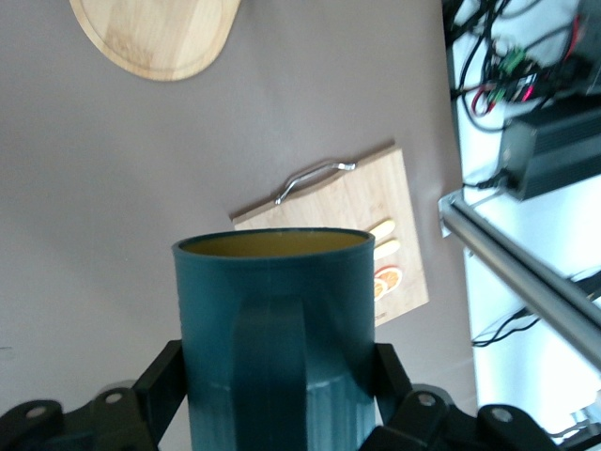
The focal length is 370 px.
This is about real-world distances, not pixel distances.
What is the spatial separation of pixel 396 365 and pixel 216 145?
1.149 ft

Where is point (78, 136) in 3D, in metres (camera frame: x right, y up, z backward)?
(-0.233, 0.097, -0.374)

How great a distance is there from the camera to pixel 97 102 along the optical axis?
36.2cm

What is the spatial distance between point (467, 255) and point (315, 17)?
1.598 feet

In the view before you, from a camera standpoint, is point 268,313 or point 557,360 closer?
point 268,313

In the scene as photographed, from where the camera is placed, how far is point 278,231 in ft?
0.58

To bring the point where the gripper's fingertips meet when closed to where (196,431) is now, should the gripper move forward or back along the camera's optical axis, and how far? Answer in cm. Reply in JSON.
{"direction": "back", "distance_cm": 4.1}

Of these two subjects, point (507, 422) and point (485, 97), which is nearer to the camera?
point (507, 422)

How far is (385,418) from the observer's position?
4.97 inches

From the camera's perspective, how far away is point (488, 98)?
1.565ft

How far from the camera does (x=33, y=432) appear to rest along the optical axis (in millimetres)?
92

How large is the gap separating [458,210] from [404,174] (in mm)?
121

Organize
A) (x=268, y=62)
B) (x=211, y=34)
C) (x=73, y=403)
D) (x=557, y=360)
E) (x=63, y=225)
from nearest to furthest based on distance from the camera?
(x=211, y=34) → (x=268, y=62) → (x=63, y=225) → (x=73, y=403) → (x=557, y=360)

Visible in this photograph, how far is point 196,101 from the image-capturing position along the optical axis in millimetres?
388

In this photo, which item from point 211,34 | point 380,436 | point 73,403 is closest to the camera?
point 380,436

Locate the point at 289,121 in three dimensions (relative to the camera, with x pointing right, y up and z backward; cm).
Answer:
(-1.6, 12.7, -42.9)

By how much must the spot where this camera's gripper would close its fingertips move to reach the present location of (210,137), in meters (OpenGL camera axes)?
(-0.095, 0.167, -0.249)

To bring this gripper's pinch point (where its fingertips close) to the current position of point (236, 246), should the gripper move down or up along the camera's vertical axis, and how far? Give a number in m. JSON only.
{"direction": "up", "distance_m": 0.054}

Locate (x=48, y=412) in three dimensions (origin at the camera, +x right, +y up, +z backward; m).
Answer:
(-0.070, -0.050, -0.100)

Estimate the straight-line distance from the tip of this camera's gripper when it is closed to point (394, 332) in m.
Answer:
0.61

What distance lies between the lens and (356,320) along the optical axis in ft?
0.39

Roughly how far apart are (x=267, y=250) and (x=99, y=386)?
565 millimetres

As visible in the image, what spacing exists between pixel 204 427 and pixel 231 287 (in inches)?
2.03

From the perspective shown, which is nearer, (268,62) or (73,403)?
(268,62)

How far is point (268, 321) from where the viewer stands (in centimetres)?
9.7

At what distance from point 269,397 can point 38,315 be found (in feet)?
1.69

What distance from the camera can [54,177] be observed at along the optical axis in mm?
389
